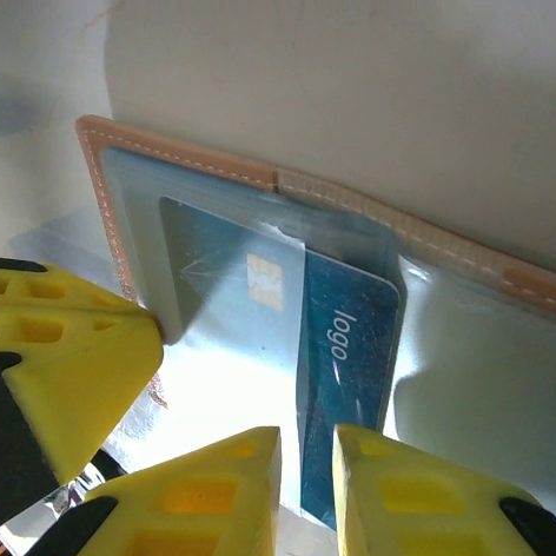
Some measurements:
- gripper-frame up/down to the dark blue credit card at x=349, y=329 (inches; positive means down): -1.0
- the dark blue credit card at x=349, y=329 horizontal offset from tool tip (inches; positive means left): -0.3
